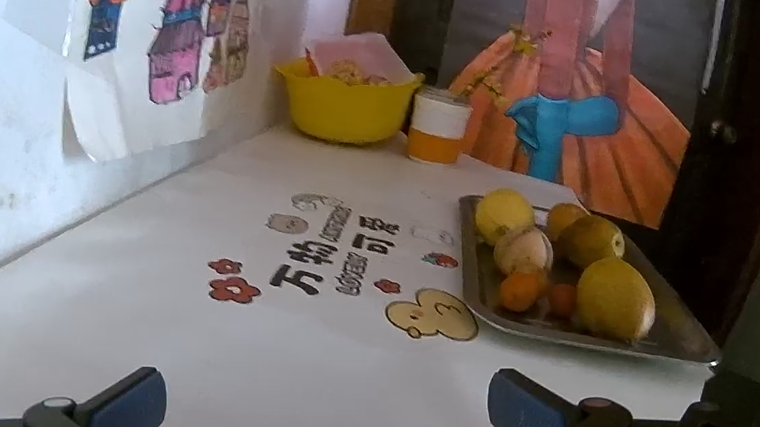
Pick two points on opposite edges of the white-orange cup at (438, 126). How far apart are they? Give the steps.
True size ≈ 7.9 cm
Endpoints: (410, 120), (464, 132)
Size in pixels = √((464 − 410)² + (132 − 120)²) = 55 px
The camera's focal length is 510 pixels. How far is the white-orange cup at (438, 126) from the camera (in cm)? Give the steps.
Distance = focal length × true size / size in pixels = 510 × 7.9 / 55 = 73.3 cm
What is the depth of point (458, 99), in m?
0.662
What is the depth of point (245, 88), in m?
0.591
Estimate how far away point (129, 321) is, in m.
0.245
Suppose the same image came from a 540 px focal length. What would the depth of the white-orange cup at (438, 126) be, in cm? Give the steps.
Distance = focal length × true size / size in pixels = 540 × 7.9 / 55 = 77.6 cm
